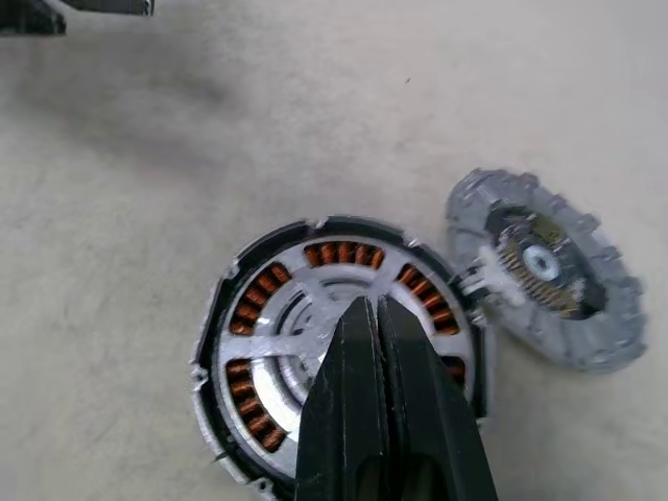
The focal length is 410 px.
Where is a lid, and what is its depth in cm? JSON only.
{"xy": [534, 256], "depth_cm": 15.9}
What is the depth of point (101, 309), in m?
0.142
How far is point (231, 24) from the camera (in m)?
0.223
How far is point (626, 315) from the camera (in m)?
0.152
